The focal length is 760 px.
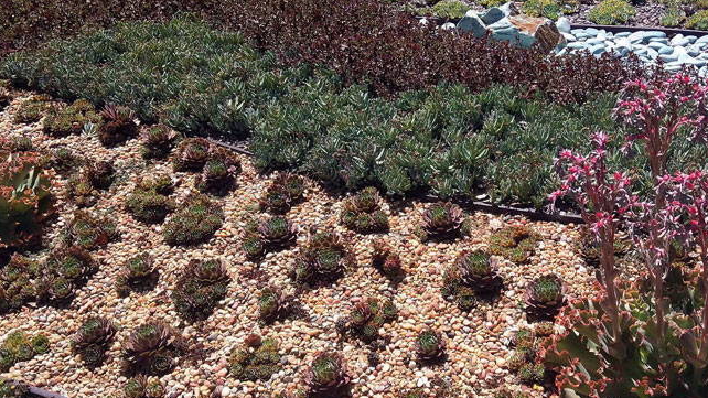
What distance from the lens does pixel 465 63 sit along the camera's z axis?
7801 mm

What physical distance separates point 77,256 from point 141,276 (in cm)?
60

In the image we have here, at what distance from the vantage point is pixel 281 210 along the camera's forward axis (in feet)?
20.7

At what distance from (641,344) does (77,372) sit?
3706mm

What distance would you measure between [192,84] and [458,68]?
8.78ft

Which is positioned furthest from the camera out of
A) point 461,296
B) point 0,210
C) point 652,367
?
point 0,210

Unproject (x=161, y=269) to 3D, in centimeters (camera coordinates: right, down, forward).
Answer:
(-149, 55, 600)

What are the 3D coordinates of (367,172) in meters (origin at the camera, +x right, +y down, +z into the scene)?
(0.12, -0.22, 6.42)

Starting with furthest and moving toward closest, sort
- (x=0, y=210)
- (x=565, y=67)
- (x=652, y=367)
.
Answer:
(x=565, y=67), (x=0, y=210), (x=652, y=367)

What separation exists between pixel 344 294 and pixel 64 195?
2.97 metres

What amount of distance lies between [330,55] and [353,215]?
2.70 meters

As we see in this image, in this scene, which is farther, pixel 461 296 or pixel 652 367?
pixel 461 296

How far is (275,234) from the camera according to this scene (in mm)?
5917

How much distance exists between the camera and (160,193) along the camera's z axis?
22.2 ft

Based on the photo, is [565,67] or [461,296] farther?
[565,67]

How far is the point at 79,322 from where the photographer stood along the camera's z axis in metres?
5.73

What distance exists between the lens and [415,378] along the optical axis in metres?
4.84

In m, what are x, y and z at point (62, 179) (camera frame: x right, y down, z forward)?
(-2.67, -0.18, 7.15)

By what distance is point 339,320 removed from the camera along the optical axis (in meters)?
5.29

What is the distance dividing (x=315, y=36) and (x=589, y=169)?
5584 mm

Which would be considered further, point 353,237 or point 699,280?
point 353,237

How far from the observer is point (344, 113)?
712 centimetres

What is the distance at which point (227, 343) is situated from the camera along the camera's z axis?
5.30 metres
